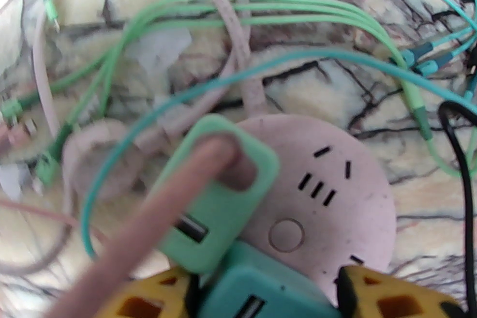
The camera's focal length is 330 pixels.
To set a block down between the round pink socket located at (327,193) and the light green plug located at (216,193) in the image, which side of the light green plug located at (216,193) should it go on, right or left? right
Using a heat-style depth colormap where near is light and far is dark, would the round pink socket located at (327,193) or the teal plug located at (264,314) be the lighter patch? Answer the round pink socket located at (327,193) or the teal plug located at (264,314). the teal plug
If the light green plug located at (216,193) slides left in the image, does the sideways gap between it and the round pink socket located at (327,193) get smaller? no
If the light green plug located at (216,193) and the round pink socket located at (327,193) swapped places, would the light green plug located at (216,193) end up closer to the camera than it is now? no
